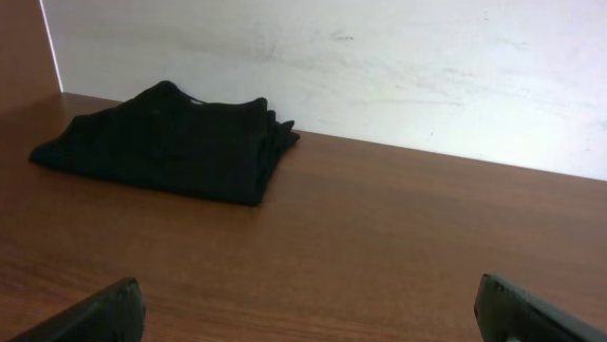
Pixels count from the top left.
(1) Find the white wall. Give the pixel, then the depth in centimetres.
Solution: 397,55, 55.8 cm
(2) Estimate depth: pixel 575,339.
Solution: 6.0 cm
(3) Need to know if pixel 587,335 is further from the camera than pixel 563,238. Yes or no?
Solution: no
